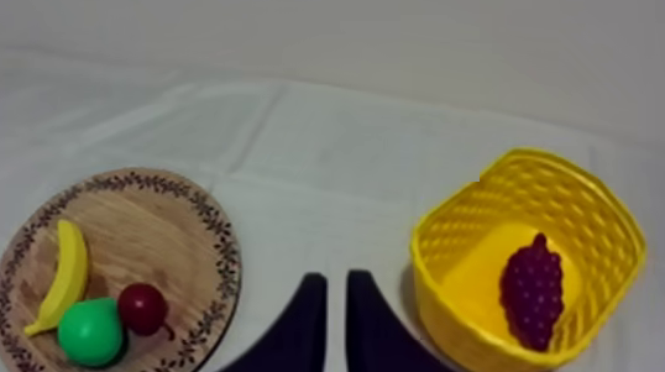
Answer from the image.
Query: If you measured straight from the spot at (453, 249) to the spot at (623, 216) with a ruler, what would you get? Answer in metres. Roughly is fine.
Result: 0.18
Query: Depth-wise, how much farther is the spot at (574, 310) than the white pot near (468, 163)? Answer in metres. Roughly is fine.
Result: not visible
Query: Locate the round wooden board with one point.
Result: (155, 223)
Query: I'd like the distance from the camera to the spot at (497, 351). Answer in metres. Roughly is fine.
Result: 0.33
Query: I need to know which is nearer the camera, the spot at (94, 6) or the basket near (445, 298).
Result: basket near (445, 298)
